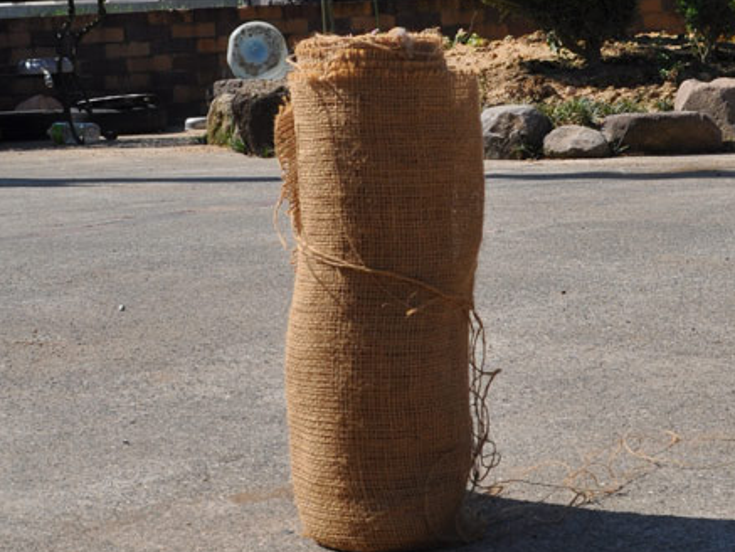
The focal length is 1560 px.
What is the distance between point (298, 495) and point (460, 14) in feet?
51.5

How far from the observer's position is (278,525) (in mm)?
4068

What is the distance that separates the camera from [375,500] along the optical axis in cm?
375

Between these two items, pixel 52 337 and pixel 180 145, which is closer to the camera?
pixel 52 337

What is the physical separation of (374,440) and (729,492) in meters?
1.08

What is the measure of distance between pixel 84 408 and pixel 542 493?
1.86m

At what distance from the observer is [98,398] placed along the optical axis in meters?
5.55

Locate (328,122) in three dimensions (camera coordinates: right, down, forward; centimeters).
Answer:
(-9, -36, 368)

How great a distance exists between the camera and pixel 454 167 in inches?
146

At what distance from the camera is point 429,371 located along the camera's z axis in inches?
147

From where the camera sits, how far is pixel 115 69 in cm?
2153

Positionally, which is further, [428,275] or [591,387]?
[591,387]

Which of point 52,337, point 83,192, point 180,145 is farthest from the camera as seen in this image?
point 180,145

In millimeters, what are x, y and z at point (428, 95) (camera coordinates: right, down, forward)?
(142, -423, 3645)

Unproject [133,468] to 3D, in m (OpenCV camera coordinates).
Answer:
(-0.69, 0.57, 4.65)

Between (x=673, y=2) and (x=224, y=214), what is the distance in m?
9.43

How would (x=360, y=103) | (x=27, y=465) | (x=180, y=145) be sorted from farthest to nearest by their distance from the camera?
(x=180, y=145), (x=27, y=465), (x=360, y=103)

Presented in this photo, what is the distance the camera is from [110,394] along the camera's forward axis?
18.4 ft

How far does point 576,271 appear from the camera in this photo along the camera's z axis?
7739 millimetres

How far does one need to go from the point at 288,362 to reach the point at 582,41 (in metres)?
13.5

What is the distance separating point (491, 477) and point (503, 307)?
98.4 inches

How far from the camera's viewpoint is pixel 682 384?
17.8ft

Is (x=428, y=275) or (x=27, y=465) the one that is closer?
(x=428, y=275)
